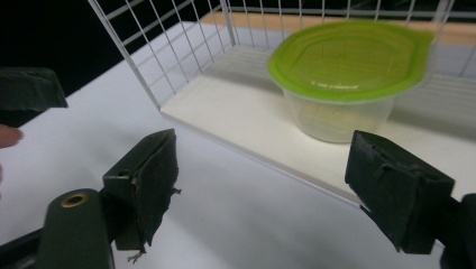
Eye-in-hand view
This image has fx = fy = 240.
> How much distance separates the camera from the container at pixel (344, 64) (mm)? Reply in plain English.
In this image, the depth of the container at pixel (344, 64) is roughly 173mm.
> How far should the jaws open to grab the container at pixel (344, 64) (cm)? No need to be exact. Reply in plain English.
The container at pixel (344, 64) is approximately 9cm in width.
